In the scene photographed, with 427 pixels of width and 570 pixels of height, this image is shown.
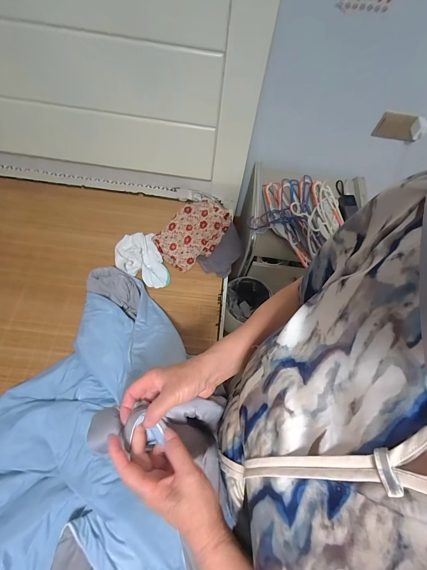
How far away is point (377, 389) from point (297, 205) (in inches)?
37.30

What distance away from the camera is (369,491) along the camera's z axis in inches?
7.00

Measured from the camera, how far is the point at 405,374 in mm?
187

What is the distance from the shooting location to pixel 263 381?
28.3cm

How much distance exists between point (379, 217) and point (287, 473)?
0.803 ft

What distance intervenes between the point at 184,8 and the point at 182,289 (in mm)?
844

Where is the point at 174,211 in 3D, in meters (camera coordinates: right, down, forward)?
(-0.161, -0.300, 1.097)

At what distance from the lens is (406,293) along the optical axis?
0.203m

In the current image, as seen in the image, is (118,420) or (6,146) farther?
(6,146)

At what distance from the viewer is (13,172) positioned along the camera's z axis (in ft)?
3.713

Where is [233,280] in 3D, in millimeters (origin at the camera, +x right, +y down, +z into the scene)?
(83, -18, 1128)

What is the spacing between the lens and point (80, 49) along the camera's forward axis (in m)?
0.790

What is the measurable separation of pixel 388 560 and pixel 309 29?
3.793ft

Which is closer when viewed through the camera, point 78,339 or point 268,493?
point 268,493

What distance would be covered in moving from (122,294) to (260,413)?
0.696 metres

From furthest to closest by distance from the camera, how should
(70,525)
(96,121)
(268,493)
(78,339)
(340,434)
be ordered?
(96,121) → (78,339) → (70,525) → (268,493) → (340,434)

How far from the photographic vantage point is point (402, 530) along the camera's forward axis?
16.9 cm

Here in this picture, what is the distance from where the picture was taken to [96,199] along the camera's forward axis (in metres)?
1.056

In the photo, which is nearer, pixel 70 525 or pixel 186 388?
pixel 186 388

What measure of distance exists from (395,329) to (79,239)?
3.410 feet

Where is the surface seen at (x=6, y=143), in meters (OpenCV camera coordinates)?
(-0.806, -0.548, 1.038)

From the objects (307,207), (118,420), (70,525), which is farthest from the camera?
(307,207)

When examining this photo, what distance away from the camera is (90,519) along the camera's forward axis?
0.568 metres
